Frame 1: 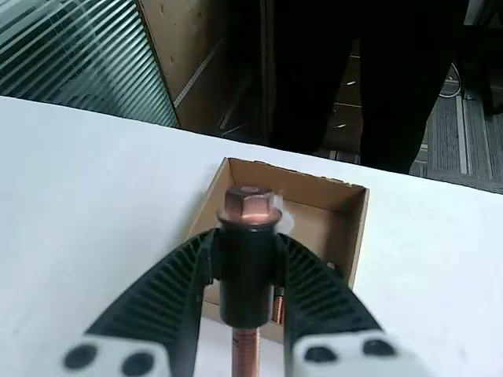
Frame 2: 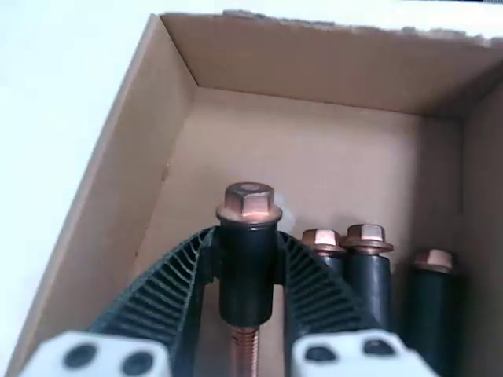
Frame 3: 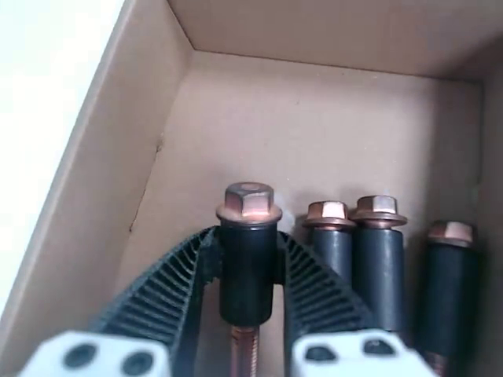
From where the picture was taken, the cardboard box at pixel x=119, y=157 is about 14.9 cm away.
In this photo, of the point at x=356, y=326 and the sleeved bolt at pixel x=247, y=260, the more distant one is the sleeved bolt at pixel x=247, y=260.
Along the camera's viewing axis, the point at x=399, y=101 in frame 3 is 16.3 cm out.
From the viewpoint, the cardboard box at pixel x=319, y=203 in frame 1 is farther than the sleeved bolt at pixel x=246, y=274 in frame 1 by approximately 25.5 cm.
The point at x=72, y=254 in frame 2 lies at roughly 13.4 cm from the camera.
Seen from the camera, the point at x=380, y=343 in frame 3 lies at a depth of 7.8 cm.
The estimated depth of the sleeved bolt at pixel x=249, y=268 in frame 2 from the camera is 12.0 cm.
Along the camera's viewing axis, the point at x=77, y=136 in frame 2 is 21.0 cm out.
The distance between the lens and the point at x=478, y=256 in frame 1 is 35.1 cm.
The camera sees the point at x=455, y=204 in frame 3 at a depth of 14.5 cm.
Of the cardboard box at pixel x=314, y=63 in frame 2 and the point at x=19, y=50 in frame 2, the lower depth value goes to the cardboard box at pixel x=314, y=63 in frame 2.
